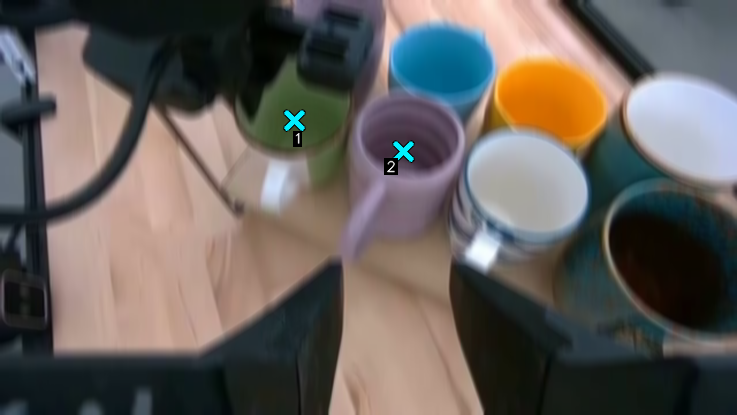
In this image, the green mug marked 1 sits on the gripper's left.
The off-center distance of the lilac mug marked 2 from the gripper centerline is 2cm right.
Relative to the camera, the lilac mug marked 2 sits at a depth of 31cm.
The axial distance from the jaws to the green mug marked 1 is 23cm.
